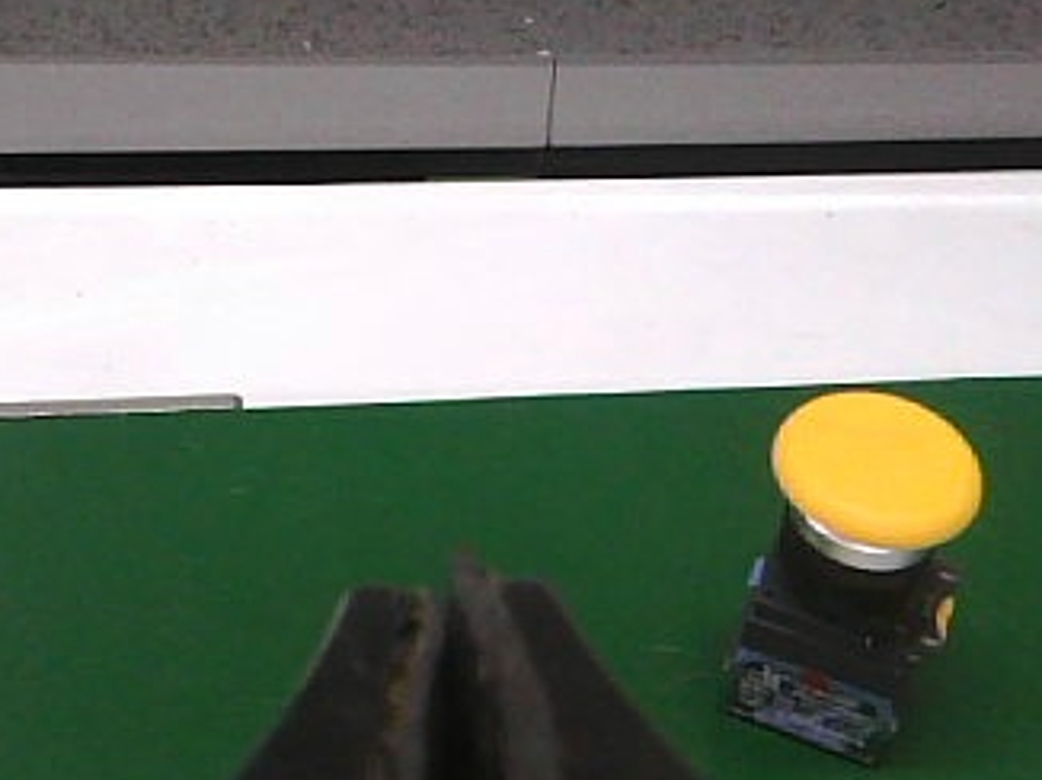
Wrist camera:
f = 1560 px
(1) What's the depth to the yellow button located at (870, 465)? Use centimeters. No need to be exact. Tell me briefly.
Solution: 30cm from the camera.
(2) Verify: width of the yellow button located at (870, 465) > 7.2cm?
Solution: no
